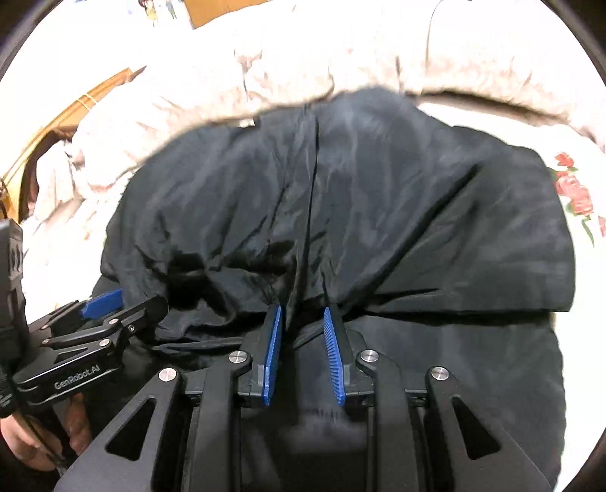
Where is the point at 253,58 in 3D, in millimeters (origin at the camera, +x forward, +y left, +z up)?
(325, 92, 377)

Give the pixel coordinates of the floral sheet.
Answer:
(576, 189)

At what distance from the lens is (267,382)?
0.066 m

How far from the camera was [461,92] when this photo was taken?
29.4cm

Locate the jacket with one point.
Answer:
[379,189]

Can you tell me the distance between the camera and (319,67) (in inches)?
12.50

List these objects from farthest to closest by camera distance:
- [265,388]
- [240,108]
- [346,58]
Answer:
[240,108] > [346,58] > [265,388]

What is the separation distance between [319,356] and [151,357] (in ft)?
0.373

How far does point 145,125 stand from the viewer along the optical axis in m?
0.410

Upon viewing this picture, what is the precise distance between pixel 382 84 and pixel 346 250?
378 millimetres

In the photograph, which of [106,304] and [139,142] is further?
[139,142]

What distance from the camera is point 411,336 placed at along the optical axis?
0.106 metres

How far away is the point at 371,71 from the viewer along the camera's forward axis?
29.9 centimetres

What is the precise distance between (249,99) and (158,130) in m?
0.239

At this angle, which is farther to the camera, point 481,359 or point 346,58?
point 346,58

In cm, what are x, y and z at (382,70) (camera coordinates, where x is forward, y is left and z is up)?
(29.2, -14.1, 31.8)

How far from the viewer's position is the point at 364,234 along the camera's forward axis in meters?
0.121

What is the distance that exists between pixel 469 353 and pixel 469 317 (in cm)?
2.1

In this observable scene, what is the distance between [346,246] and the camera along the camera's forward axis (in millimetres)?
121
